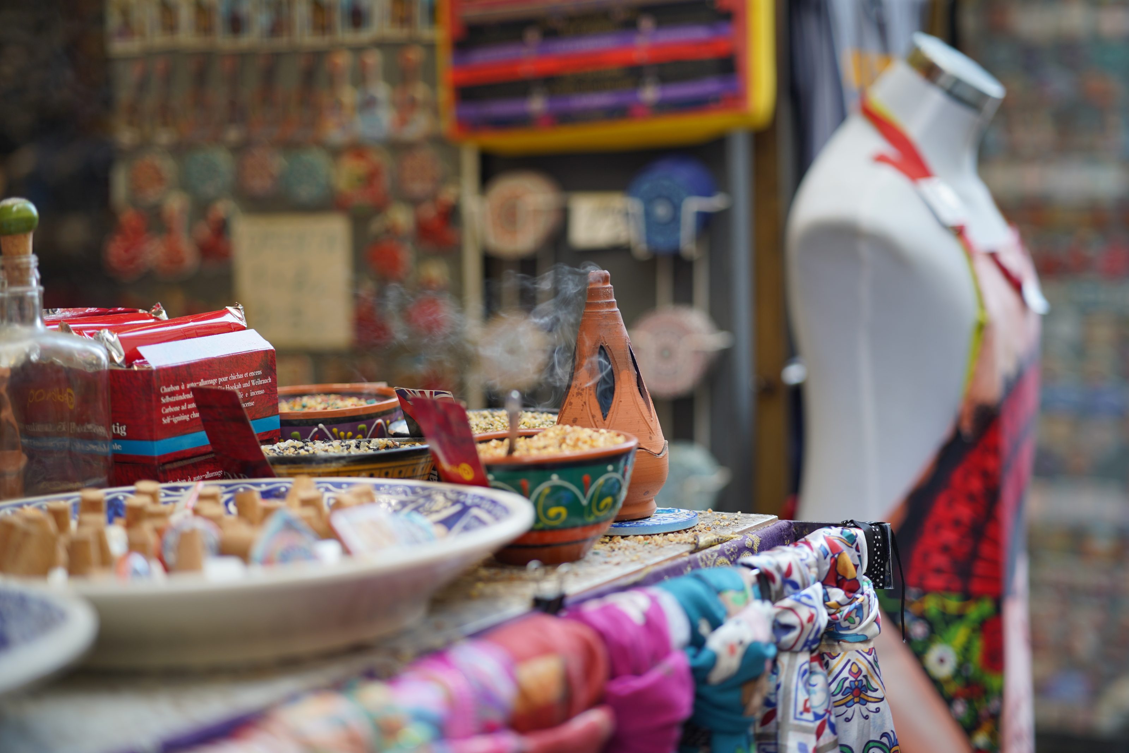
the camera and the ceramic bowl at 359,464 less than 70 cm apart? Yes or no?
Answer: no
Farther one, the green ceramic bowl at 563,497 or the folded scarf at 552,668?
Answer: green ceramic bowl
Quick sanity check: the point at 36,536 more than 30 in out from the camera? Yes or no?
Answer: yes
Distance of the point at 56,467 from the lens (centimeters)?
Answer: 116.0
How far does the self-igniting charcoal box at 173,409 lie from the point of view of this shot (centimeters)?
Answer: 118.5
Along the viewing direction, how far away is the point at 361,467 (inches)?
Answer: 45.4
